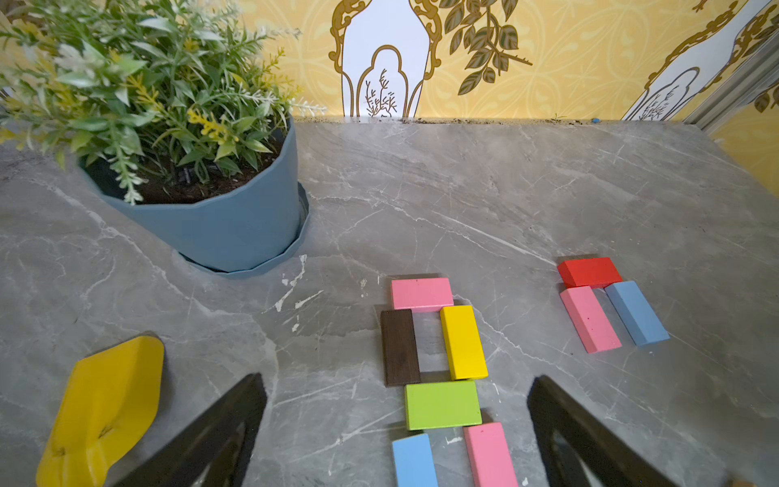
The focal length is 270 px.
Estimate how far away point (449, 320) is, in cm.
25.7
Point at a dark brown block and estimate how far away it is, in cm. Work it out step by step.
Location: (399, 342)
Opposite edges: (382, 348), (415, 346)
Apparent size = √((415 − 382)² + (348 − 346)²) = 33 px
True size ≈ 2.9 cm
Depth = focal length × true size ÷ apparent size = 270 × 2.9 ÷ 33 = 23.7 cm
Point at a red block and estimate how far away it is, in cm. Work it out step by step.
Location: (593, 272)
Opposite edges: (561, 275), (617, 271)
Apparent size = √((617 − 561)² + (275 − 271)²) = 56 px
True size ≈ 6.4 cm
Depth = focal length × true size ÷ apparent size = 270 × 6.4 ÷ 56 = 30.9 cm
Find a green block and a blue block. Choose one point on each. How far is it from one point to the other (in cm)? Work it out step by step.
Green block: at (442, 404), depth ≈ 22.1 cm
Blue block: at (639, 318), depth ≈ 27.9 cm
Gap in the image plane ≈ 21.8 cm
Depth gap = 27.9 − 22.1 = 5.8 cm
Total distance = √(gap in the image plane² + depth gap²) = √(21.8² + 5.8²) = 22.6 cm
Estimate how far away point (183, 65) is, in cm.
15.7
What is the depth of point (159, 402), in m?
0.21
